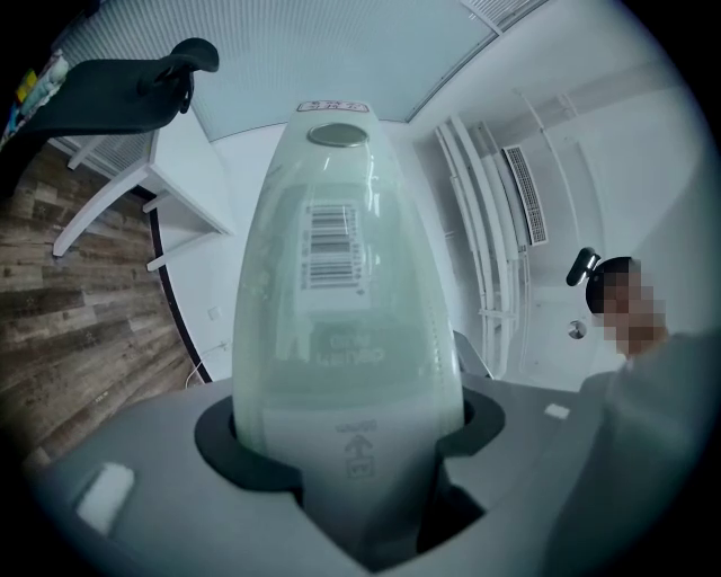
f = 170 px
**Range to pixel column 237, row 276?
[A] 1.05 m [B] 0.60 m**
A

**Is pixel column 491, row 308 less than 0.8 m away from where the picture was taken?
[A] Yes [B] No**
B

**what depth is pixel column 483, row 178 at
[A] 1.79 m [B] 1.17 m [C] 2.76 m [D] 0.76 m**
B

